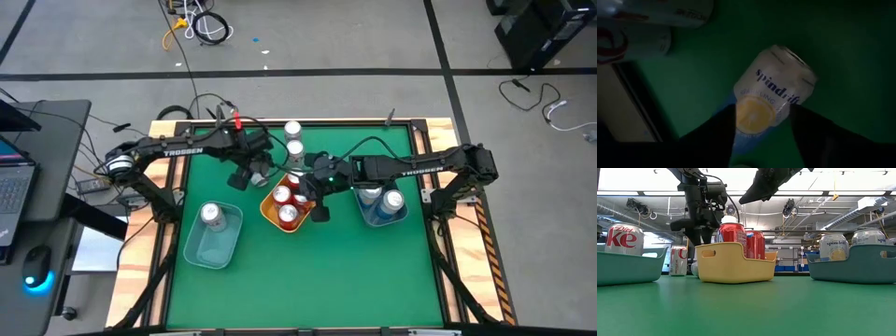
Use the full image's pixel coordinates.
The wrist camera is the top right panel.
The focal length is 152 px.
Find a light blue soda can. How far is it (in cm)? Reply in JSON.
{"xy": [777, 83], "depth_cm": 13.5}
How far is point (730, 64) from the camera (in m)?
0.21
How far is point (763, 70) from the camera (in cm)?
14.1
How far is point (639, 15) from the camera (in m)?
0.12
